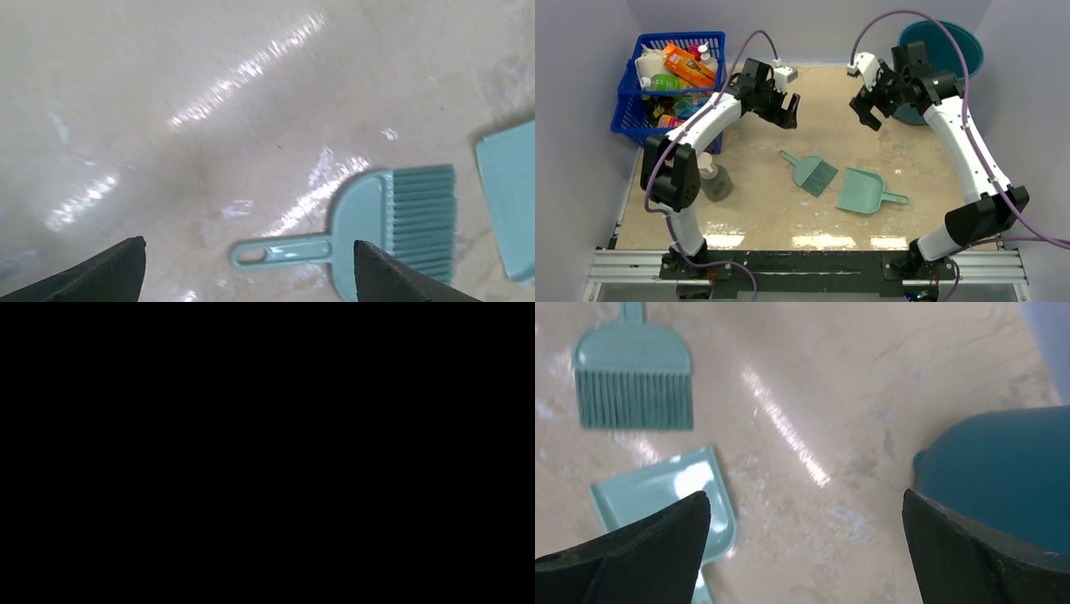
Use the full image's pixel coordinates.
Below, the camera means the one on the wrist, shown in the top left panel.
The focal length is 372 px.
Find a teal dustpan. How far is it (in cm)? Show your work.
Pixel: (527, 198)
Edge pixels: (520, 125), (520, 283)
Span in pixels = 283 - 125 = 158 px
Physical span ~ 14.9 cm
Distance = focal length * physical span / span in pixels = 372 * 14.9 / 158 = 35.1 cm
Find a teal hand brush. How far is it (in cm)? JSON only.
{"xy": [376, 227], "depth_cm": 30.7}
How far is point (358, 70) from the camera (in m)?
0.289
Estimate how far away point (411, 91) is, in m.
0.301
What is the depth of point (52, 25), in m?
0.241
